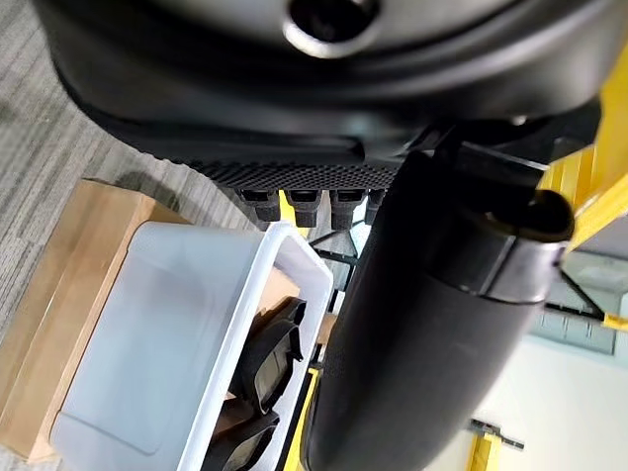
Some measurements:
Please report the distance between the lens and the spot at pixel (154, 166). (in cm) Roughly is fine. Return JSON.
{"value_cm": 80}

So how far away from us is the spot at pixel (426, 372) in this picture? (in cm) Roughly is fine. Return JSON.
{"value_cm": 6}

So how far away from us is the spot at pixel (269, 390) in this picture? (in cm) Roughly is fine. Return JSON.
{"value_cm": 59}

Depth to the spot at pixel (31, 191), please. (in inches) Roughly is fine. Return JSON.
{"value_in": 23}

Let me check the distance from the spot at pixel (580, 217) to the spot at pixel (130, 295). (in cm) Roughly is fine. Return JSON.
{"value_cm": 82}

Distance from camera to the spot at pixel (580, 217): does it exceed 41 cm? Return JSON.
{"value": true}

